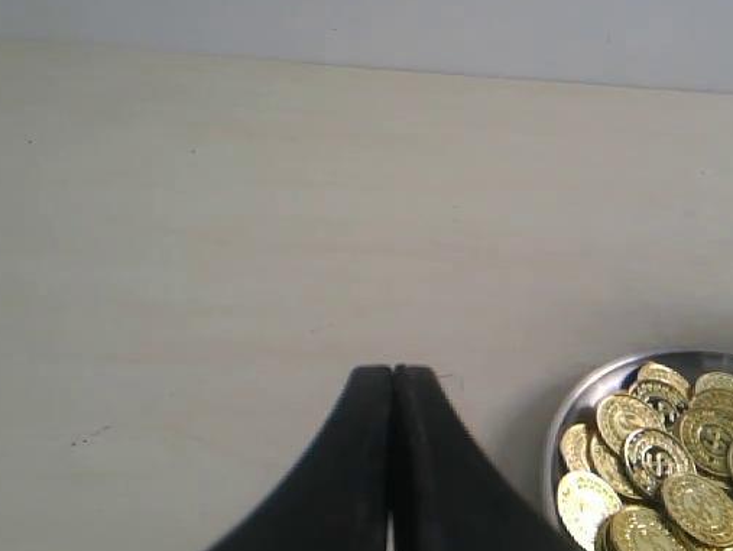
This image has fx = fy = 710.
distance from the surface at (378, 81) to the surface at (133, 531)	46.0 cm
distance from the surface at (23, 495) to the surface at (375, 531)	28.0 cm
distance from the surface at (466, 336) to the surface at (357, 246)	9.7 cm
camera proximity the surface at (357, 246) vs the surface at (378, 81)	the surface at (357, 246)
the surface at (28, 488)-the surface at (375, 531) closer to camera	the surface at (375, 531)
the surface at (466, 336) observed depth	39.1 cm
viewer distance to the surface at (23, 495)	30.6 cm
